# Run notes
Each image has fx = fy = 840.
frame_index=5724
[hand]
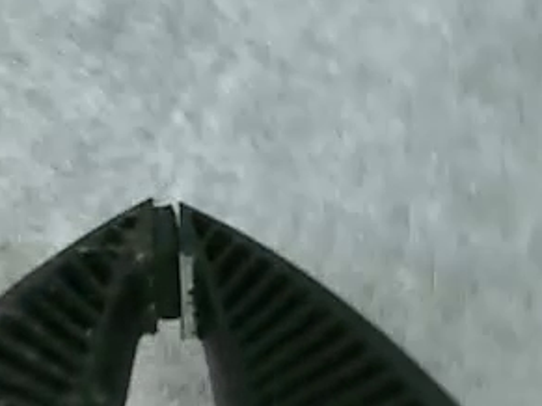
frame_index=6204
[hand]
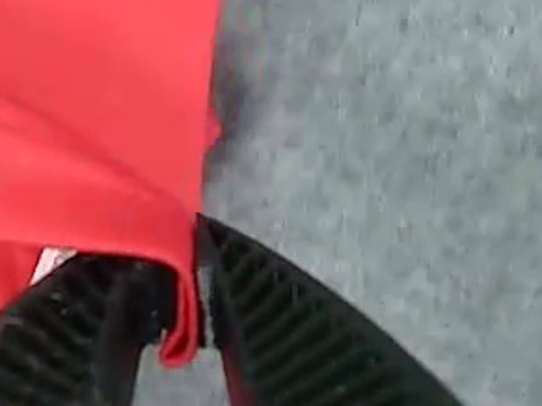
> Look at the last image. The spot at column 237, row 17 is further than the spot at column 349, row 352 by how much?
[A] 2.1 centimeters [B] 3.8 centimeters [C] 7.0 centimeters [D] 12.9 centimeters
D
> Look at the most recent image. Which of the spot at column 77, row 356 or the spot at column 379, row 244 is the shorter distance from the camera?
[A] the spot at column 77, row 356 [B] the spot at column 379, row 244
A
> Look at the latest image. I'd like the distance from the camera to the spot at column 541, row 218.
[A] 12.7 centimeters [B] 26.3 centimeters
B
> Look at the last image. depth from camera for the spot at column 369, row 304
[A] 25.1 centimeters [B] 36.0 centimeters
A
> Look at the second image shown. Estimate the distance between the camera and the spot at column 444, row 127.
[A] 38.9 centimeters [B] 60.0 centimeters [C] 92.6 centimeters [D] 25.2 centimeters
D
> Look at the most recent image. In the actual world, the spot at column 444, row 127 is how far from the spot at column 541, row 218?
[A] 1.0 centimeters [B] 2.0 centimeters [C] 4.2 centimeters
C
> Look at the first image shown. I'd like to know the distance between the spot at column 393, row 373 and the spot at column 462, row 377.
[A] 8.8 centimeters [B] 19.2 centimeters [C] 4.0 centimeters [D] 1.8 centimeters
B
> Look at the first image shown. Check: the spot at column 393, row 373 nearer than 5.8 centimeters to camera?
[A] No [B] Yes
A
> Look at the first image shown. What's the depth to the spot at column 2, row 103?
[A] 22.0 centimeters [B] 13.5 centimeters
A
